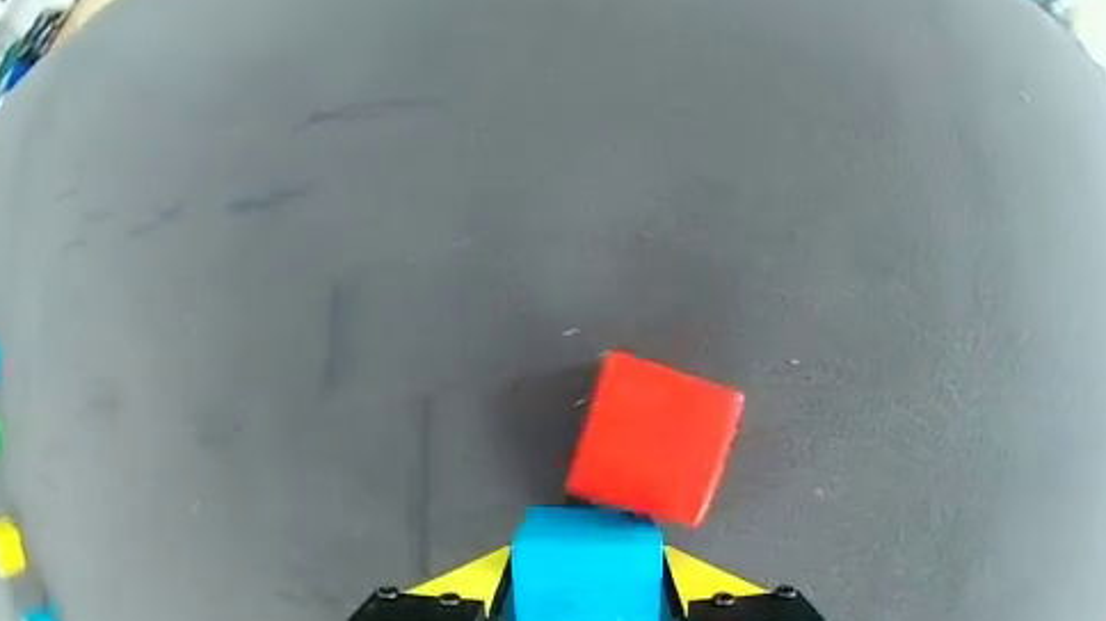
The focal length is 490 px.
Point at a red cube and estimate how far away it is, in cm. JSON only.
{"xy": [659, 434], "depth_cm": 9.7}
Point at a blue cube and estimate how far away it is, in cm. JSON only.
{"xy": [586, 565], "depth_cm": 9.0}
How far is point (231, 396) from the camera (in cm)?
12.8
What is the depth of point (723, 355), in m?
0.127
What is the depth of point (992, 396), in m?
0.126
